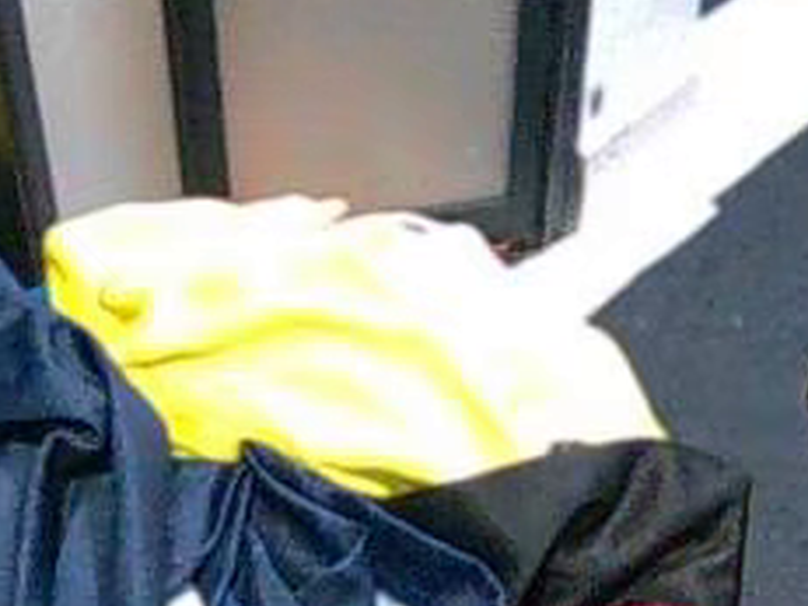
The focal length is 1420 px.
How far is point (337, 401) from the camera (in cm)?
42.3
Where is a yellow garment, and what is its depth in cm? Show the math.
Pixel: (365, 345)
Edges: (51, 292), (643, 400)
Size in pixels = sqrt((643 - 51)^2 + (400 - 292)^2) = 602 px
Actual size: about 20.1 cm
Depth = focal length * actual size / size in pixels = 1420 * 20.1 / 602 = 47.4 cm
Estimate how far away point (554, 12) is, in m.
1.219
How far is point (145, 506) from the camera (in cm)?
39.2
